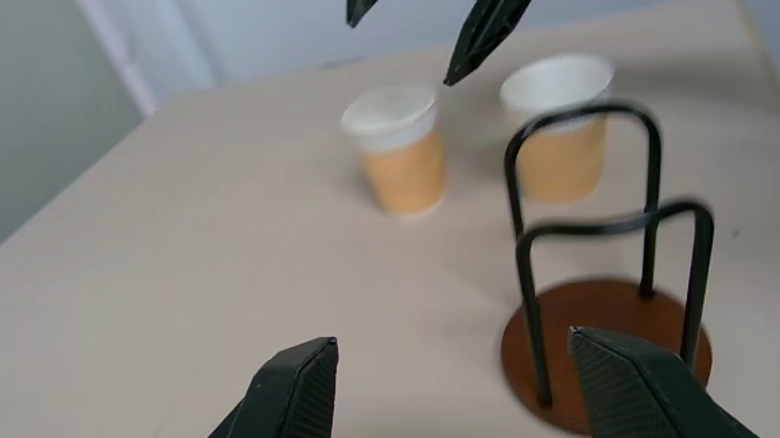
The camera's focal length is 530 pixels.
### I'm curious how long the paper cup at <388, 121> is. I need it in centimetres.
10

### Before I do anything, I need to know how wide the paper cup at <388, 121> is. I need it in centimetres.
6

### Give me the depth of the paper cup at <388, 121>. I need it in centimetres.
38

